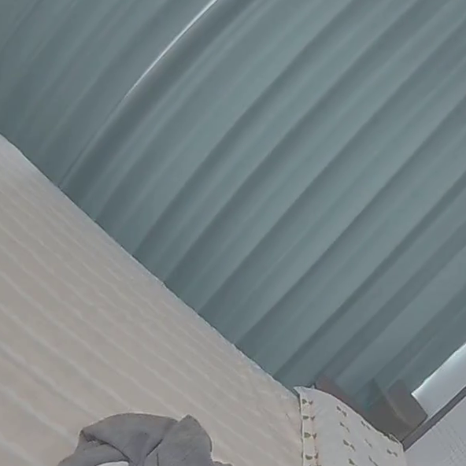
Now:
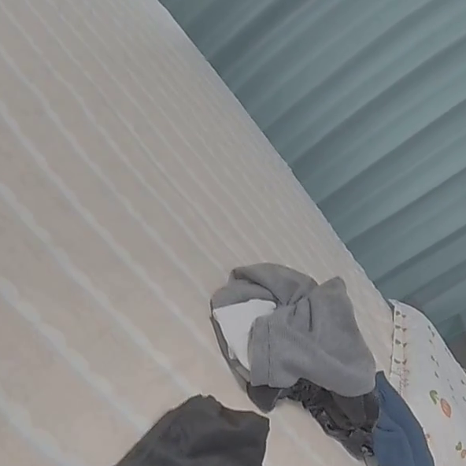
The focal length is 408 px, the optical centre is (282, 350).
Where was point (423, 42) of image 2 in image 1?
[271, 125]
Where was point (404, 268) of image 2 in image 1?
[305, 350]
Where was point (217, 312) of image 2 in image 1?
out of view
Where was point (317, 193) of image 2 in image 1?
[198, 299]
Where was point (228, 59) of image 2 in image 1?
[87, 181]
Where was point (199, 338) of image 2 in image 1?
out of view
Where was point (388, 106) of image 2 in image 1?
[251, 196]
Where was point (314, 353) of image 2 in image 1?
out of view
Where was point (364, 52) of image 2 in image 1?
[216, 148]
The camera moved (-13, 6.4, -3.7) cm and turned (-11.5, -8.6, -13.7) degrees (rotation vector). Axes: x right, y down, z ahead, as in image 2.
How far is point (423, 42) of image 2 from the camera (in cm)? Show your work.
In image 1: (271, 125)
Lens distortion: too large to triangulate
Depth ~ 123.8 cm
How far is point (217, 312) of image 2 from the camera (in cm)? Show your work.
In image 1: out of view, so can't triangulate
Depth ~ 50.5 cm
